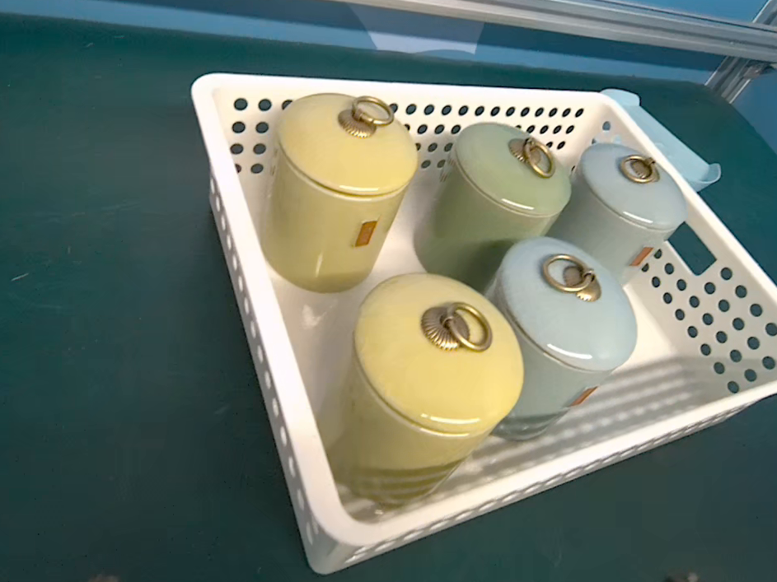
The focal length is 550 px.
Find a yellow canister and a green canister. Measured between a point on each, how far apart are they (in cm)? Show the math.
Yellow canister: pixel (347, 154), depth ~ 28.9 cm
Green canister: pixel (506, 181), depth ~ 32.1 cm
Gap across the image ~ 9.0 cm
Depth gap = 32.1 - 28.9 = 3.2 cm
Total distance = sqrt(gap across the image**2 + depth gap**2) = sqrt(9.0**2 + 3.2**2) = 9.6 cm
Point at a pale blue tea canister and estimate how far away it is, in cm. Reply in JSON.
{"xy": [555, 295], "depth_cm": 26.8}
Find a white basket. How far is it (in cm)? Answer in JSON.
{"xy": [676, 390], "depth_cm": 38.6}
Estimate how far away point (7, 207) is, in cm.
31.1
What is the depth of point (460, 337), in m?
0.227
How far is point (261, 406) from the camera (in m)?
0.288
